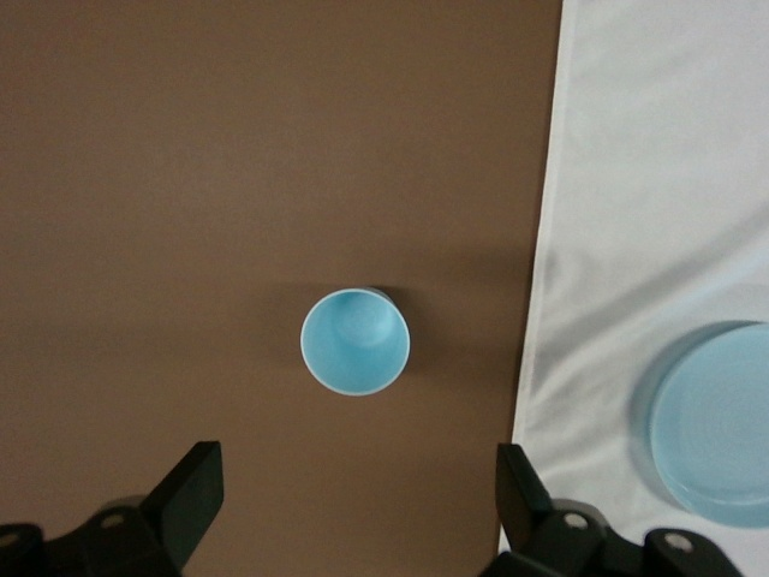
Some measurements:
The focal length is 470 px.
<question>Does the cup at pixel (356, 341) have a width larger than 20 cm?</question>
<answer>No.</answer>
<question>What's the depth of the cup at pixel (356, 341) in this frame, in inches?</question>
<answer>15.8 in.</answer>
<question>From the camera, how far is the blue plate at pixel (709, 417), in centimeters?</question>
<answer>40.6 cm from the camera.</answer>
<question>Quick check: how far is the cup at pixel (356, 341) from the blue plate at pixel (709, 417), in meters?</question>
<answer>Estimated: 0.317 m.</answer>
